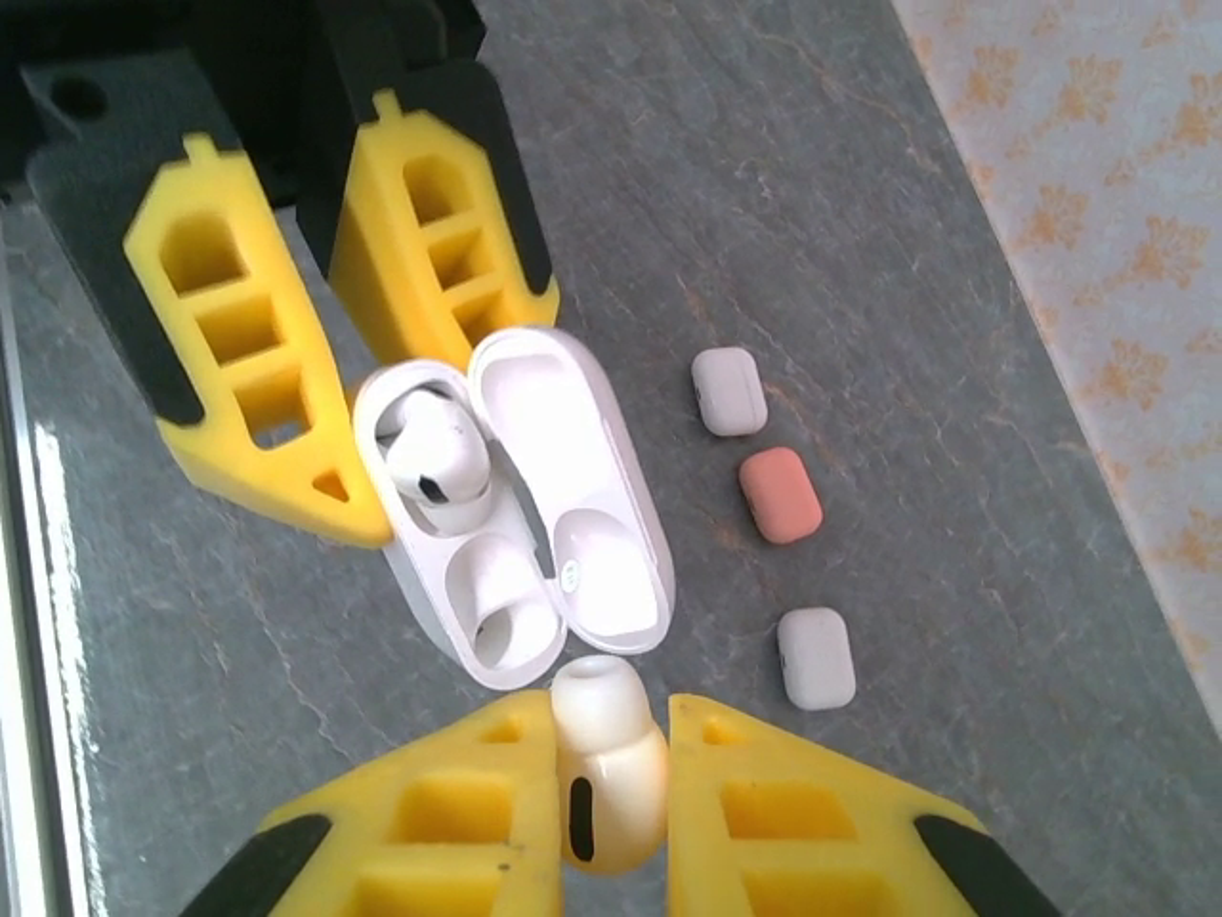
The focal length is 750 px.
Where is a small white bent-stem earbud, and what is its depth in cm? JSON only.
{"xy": [613, 763], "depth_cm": 8.0}
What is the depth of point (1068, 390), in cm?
61.4
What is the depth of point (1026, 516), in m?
0.56
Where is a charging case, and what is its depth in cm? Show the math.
Location: (566, 554)
Endpoints: (384, 553), (640, 468)
Size in the image = √((640 − 384)² + (553 − 468)²) = 270 px
True size ≈ 4.6 cm
Depth = focal length × true size ÷ size in the image = 750 × 4.6 ÷ 270 = 12.8 cm
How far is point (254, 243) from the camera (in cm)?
10.6
